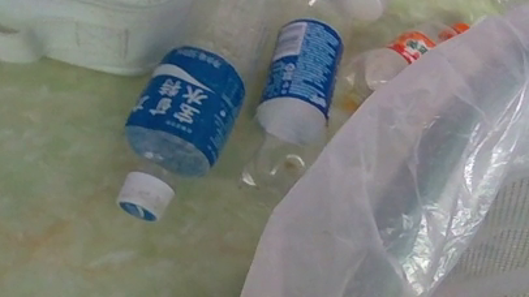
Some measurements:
Cropping slivers off the image's upper edge, which object is lost sooner, the blue-labelled bottle @ (x=180, y=123) or the cap @ (x=145, y=197)?
(a) the blue-labelled bottle
(b) the cap
Answer: (a)
Which side should I shove the blue-labelled bottle @ (x=180, y=123) from, right or left, so it slides out of the frame across the closer side edge?
(a) right
(b) left
Answer: (a)
